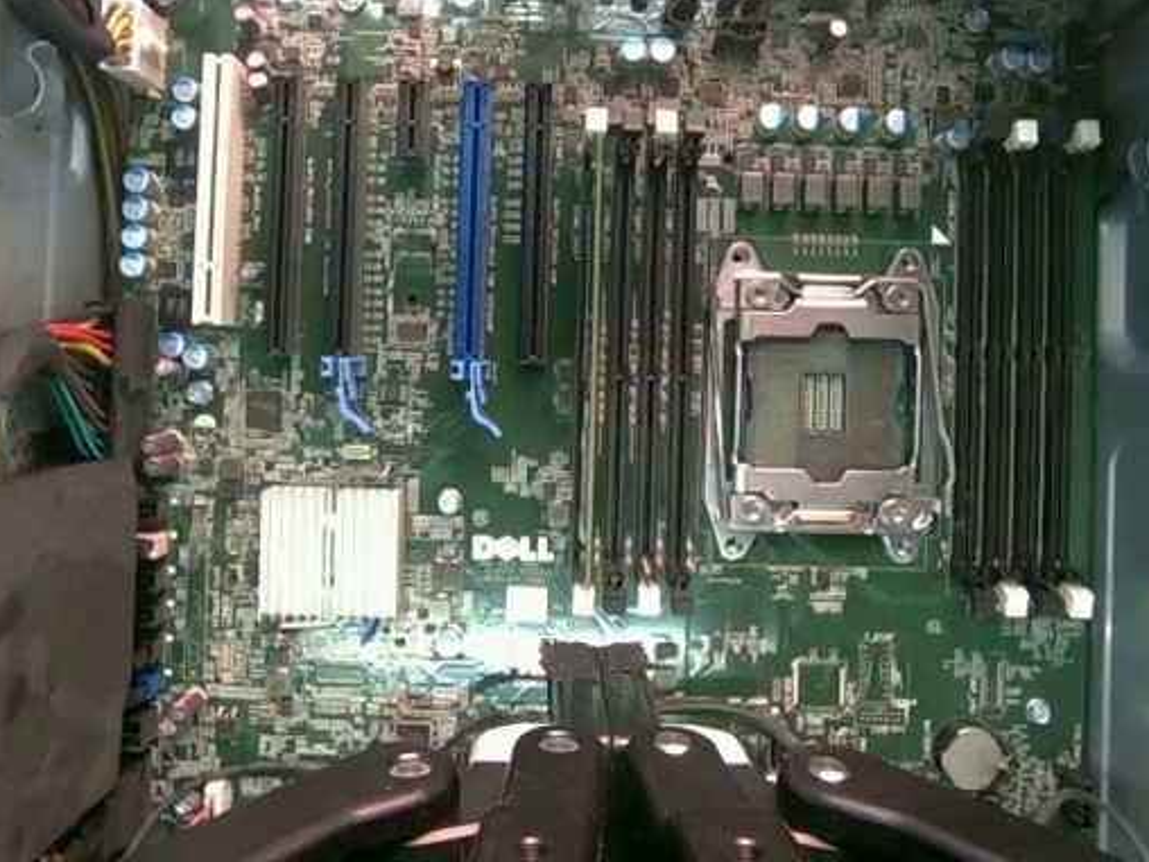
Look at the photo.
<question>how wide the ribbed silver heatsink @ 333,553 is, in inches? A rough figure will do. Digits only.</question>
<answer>2</answer>
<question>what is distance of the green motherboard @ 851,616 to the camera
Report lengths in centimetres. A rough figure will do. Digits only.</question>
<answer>29</answer>
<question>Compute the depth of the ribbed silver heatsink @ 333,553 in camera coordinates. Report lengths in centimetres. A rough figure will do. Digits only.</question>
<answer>28</answer>
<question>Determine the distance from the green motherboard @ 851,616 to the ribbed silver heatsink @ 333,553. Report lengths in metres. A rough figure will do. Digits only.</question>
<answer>0.17</answer>
